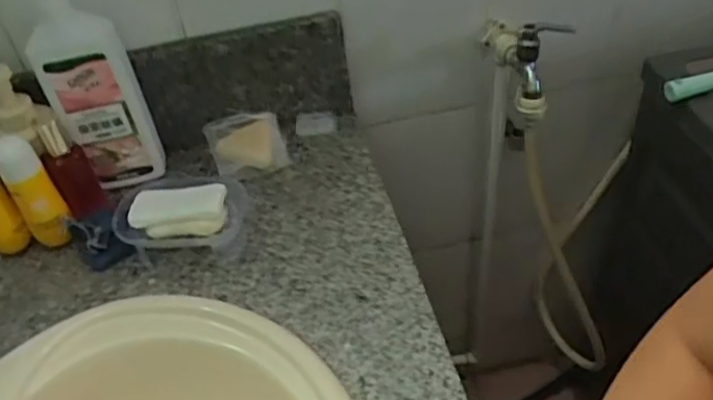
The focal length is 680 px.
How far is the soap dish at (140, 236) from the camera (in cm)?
79.0
